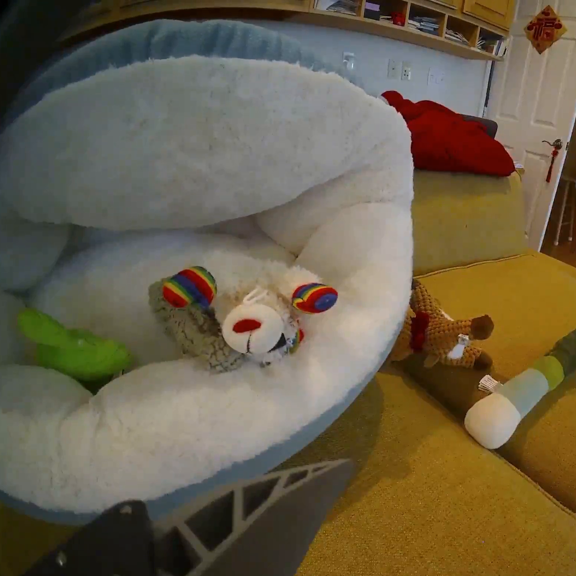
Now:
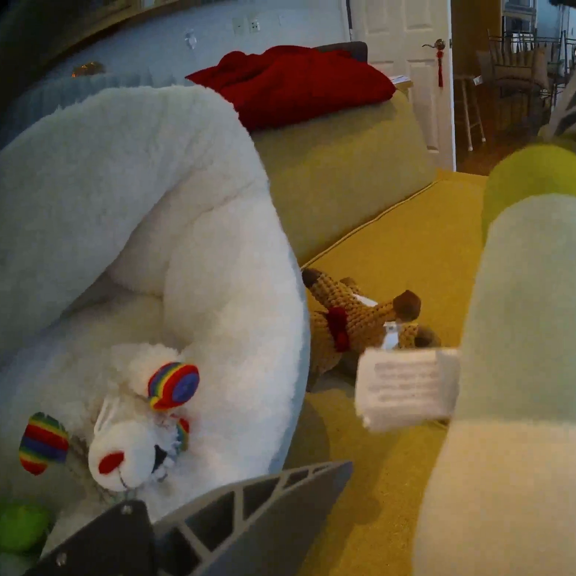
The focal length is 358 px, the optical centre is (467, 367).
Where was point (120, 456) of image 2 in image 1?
[257, 324]
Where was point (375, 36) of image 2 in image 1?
[504, 120]
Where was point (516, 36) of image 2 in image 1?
out of view
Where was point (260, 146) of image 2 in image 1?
hidden
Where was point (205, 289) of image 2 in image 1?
[345, 254]
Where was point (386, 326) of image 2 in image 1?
[460, 337]
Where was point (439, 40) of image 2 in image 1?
[558, 140]
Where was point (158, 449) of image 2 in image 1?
[283, 336]
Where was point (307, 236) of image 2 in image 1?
hidden
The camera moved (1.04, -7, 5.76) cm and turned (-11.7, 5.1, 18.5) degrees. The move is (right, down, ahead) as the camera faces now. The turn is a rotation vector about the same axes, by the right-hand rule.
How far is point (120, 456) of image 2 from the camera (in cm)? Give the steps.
Same point in image 1: (257, 324)
Lens distortion: too large to triangulate
Depth by eye ~ 15.5 cm
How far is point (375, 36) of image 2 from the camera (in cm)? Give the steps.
Same point in image 1: (504, 120)
Lens distortion: too large to triangulate
Depth by eye ~ 199.4 cm
